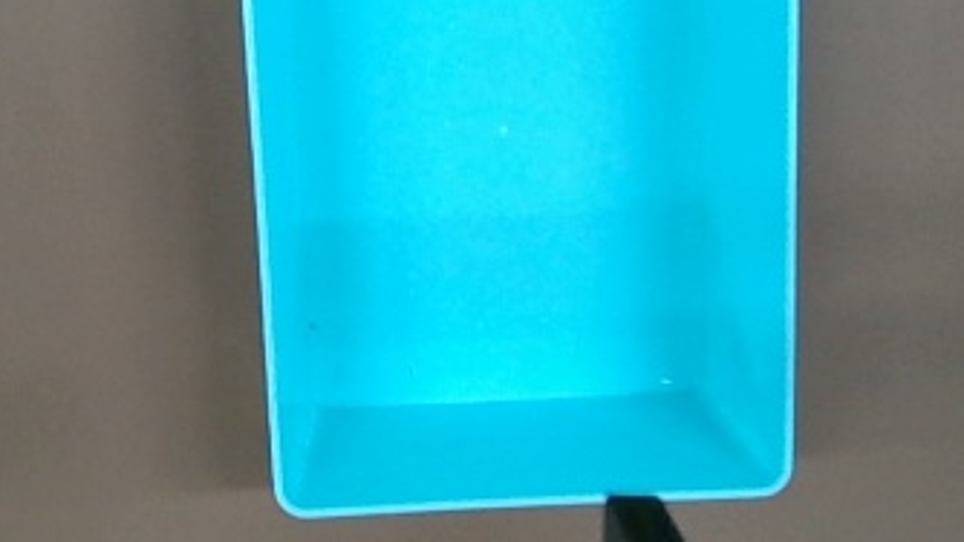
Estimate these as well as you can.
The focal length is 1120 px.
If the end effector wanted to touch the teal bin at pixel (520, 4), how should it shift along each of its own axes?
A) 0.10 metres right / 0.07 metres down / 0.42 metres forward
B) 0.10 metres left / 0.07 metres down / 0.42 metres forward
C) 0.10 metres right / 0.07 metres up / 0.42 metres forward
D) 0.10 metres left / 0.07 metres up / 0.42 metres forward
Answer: C
